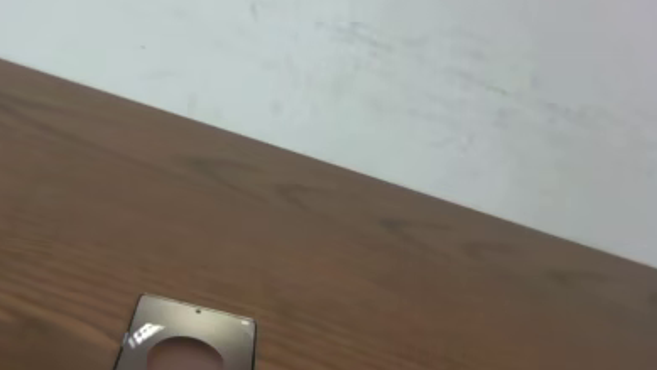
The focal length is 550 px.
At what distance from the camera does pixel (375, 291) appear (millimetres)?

The camera is 447 mm from pixel (375, 291).

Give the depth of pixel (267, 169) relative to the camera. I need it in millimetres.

Maybe 565 mm.

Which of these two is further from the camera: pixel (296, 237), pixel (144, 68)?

Pixel (144, 68).

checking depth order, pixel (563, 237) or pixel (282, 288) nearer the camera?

Pixel (282, 288) is the nearer one.

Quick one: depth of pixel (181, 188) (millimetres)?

I'd say 468 mm.

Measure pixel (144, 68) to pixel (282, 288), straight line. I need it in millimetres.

Around 305 mm.

